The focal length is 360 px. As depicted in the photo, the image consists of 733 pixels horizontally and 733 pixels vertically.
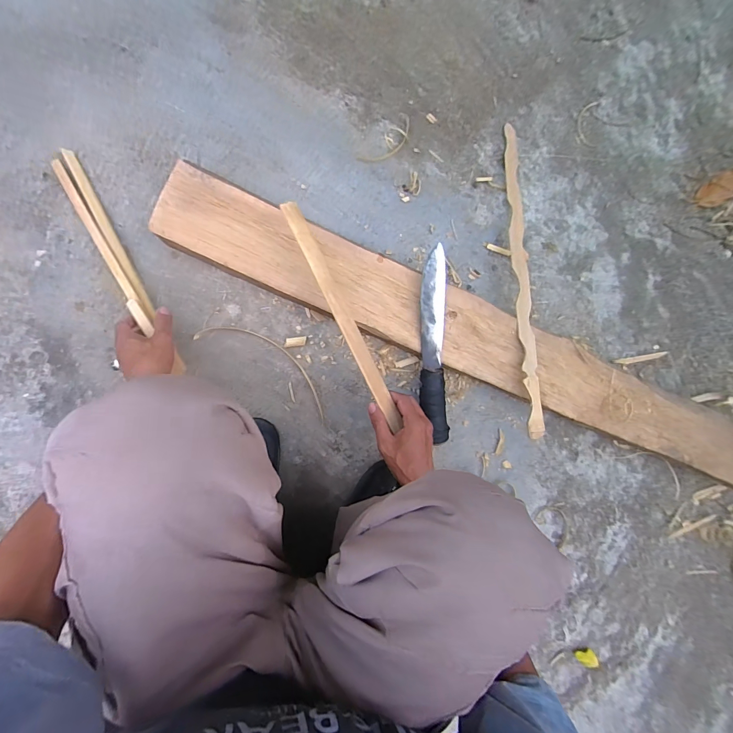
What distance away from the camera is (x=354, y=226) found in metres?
0.597

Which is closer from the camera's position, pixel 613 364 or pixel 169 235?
pixel 169 235

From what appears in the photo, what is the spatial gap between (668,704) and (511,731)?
70.6 cm

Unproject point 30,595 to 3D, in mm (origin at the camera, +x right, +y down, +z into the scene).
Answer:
(-252, 172, 268)

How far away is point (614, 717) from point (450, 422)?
2.170ft

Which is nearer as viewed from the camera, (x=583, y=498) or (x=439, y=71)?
(x=439, y=71)

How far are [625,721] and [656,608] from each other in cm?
22.4

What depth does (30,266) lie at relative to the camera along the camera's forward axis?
0.543 meters

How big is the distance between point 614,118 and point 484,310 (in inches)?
17.34

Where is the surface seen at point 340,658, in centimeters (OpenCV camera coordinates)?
(-2.2, 24.7, 30.2)

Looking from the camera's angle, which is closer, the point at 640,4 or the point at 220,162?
the point at 220,162

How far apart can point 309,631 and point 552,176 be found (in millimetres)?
765

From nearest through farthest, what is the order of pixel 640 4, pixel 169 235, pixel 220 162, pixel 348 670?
1. pixel 348 670
2. pixel 169 235
3. pixel 220 162
4. pixel 640 4

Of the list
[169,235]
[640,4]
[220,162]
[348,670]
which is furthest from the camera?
[640,4]

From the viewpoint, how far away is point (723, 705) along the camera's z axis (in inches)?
28.04

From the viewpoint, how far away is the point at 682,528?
0.676 metres

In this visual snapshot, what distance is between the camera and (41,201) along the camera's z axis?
54.3 cm

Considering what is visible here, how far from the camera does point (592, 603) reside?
2.200 ft

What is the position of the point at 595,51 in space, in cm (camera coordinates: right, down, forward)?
(40.4, -55.8, 63.1)

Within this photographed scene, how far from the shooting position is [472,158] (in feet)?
2.020

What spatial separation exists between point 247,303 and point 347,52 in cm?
44.6

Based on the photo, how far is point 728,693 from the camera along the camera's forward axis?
2.333ft

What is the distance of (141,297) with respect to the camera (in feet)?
1.770
